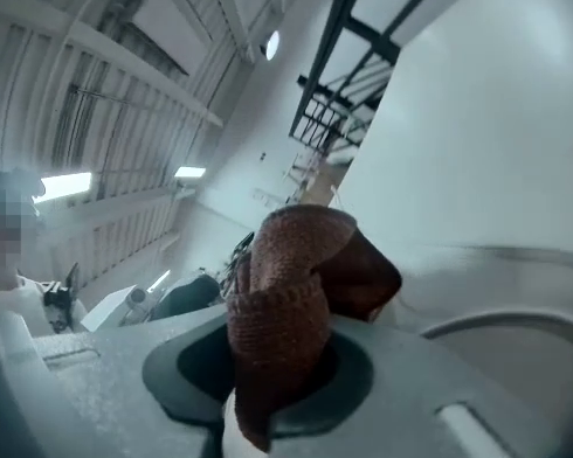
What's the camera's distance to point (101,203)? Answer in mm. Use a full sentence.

The distance from the camera to point (101,203) is 1656mm.

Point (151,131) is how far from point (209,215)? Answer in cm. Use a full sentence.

distance from point (209,215) to point (151,131) is roughly 291.5cm

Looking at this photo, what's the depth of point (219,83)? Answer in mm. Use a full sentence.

The camera is separated from point (219,83) by 3159mm.

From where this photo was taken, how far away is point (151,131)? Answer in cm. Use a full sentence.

Along the camera's viewing axis, point (151,131) is 211.2cm out.

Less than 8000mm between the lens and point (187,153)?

yep

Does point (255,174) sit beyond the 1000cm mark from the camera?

nope

